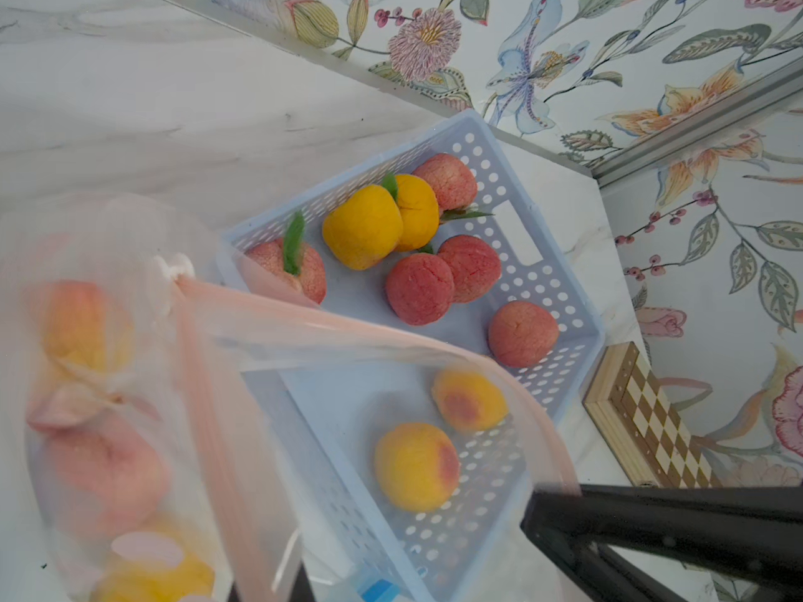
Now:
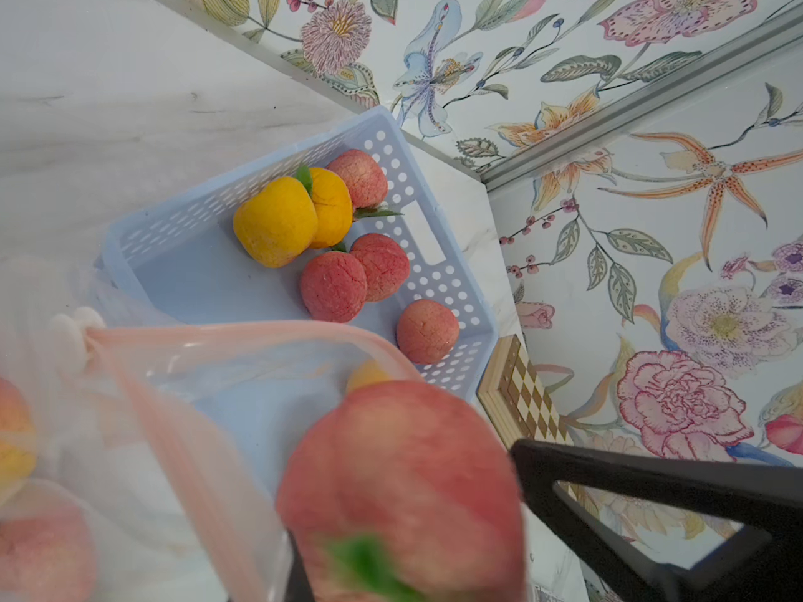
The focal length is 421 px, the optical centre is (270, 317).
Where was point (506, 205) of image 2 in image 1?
[624, 201]
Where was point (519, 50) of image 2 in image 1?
[634, 33]
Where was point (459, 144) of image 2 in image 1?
[565, 138]
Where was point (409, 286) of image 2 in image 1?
[502, 288]
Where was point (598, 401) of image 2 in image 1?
[746, 422]
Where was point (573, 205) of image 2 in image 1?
[711, 197]
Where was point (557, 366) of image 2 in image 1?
[689, 380]
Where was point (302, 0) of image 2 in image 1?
[390, 15]
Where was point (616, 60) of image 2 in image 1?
[764, 28]
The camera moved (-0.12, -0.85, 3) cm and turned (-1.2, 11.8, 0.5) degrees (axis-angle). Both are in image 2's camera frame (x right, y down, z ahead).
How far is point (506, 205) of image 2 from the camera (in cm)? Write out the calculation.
In image 1: (624, 201)
Lens distortion: small
With the camera's turn undone = (624, 201) rotated by (1.2, -11.8, -0.5) degrees = (497, 205)
Parallax in x = 497 − 506 = -9 px, too small to triangulate
Depth ≈ 79.7 cm
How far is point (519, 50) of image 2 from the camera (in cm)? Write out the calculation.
In image 1: (634, 33)
Lens distortion: small, but non-square pixels can throw off triangulation
Depth ≈ 55.4 cm
